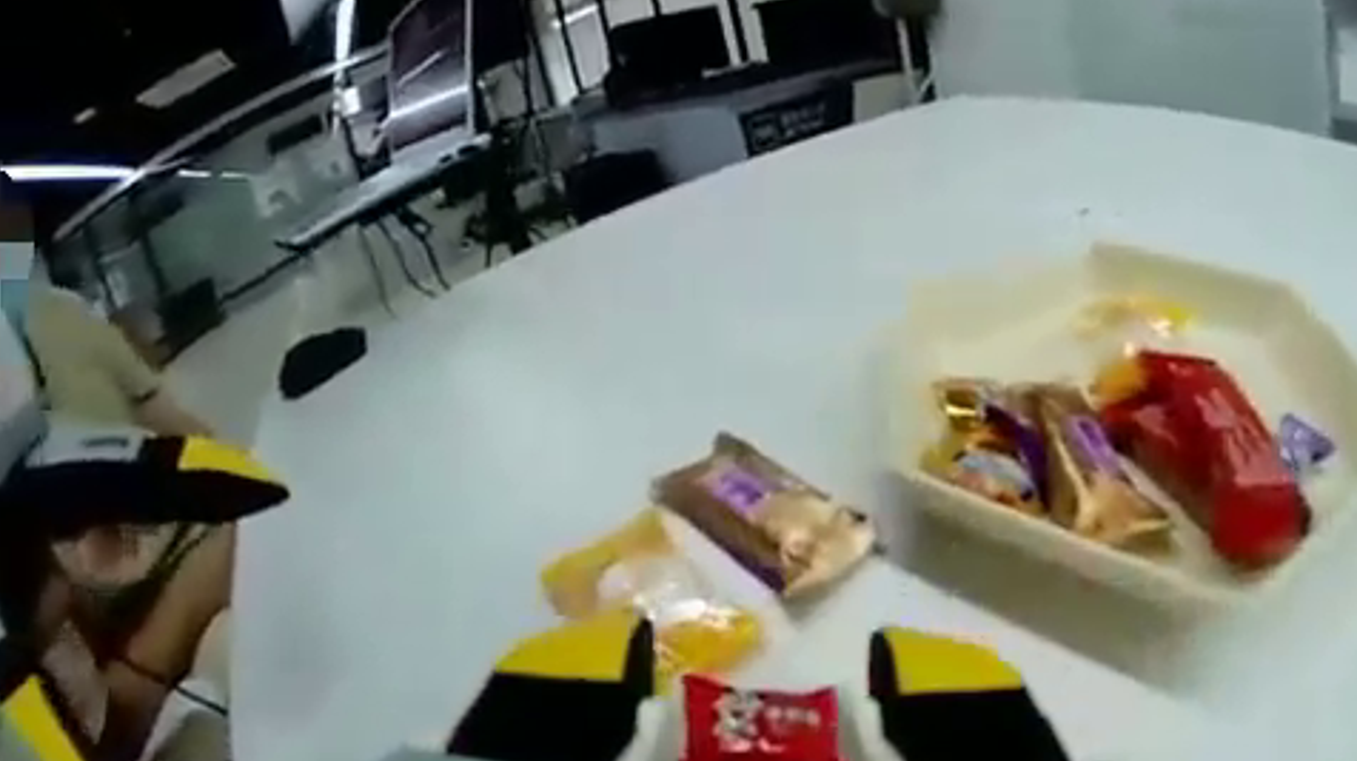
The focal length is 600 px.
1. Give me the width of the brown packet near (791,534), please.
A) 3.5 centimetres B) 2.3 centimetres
A
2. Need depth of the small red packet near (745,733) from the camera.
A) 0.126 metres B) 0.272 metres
A
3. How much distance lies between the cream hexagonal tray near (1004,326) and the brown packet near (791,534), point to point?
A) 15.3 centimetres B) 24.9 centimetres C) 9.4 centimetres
A
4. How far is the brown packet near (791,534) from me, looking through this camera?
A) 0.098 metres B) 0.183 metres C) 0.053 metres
B
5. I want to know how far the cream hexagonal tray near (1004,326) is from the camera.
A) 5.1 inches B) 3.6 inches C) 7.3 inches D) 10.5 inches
D
